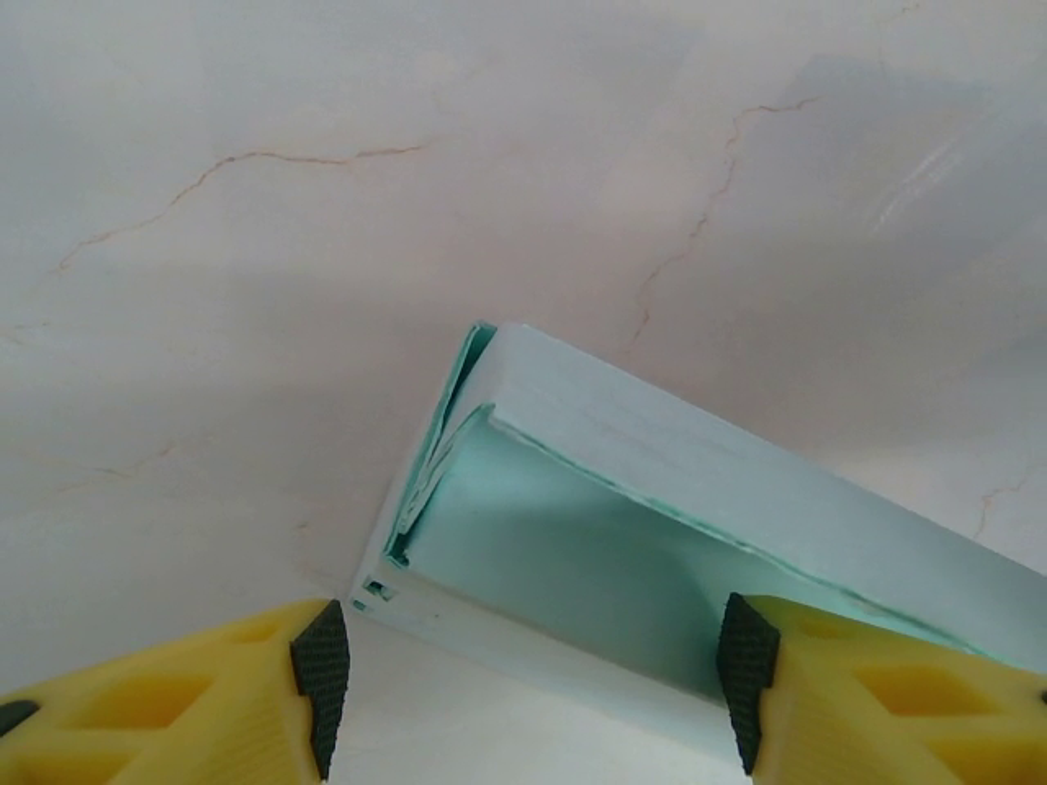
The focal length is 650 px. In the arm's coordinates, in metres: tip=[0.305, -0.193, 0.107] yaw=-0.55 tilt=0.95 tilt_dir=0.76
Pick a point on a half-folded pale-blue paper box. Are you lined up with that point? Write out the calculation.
Half-folded pale-blue paper box: at (655, 489)
Spot straight below the gripper: (516, 636)
Offset right in the picture ≈ 0.011 m
Offset up in the picture ≈ 0.018 m
Picture right, in the arm's axes = (cos(yaw), sin(yaw)) = (cos(-0.55), sin(-0.55)) = (0.853, -0.523)
Picture up, in the arm's axes = (-sin(yaw), cos(yaw)) = (0.523, 0.853)
Move = offset right × picture right + offset up × picture up = 0.011 × (0.853, -0.523) + 0.018 × (0.523, 0.853) = (0.019, 0.010) m
Target = tip + move = (0.305, -0.193) + (0.019, 0.010) = (0.324, -0.183) m
Length of the move = √(0.019² + 0.010²) = 0.021 m
Lined up (within 0.02 m)? 0.021 ≥ 0.02, so no
